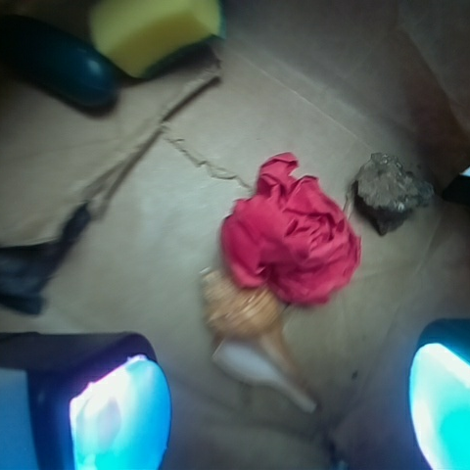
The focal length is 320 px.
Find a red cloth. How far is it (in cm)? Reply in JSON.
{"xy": [289, 239], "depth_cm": 11.1}
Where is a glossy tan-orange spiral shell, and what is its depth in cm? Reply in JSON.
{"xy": [239, 312], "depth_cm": 12.5}
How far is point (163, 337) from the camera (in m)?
0.15
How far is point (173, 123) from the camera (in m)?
0.15
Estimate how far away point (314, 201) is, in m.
0.14
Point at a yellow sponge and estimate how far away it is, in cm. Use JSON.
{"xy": [138, 33], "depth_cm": 12.5}
